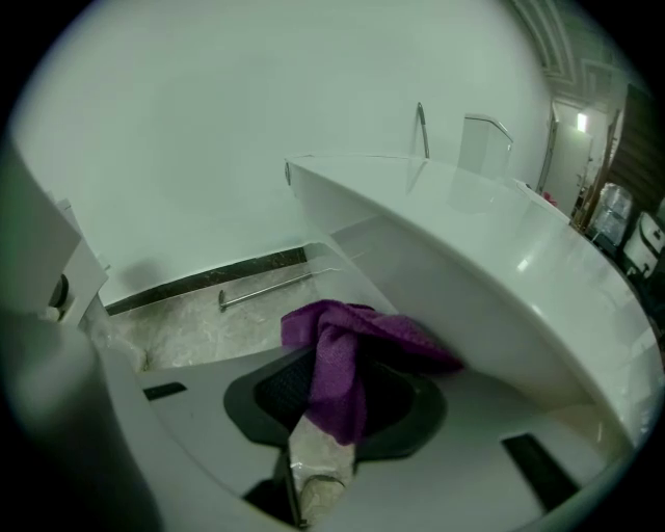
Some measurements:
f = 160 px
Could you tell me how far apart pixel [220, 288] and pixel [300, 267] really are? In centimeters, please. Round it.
45 cm

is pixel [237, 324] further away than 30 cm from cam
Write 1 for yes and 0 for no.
1

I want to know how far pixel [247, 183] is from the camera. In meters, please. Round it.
0.55 m

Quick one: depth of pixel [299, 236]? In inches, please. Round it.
30 in

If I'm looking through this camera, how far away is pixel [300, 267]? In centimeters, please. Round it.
83 cm

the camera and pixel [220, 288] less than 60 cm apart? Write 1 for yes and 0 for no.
0

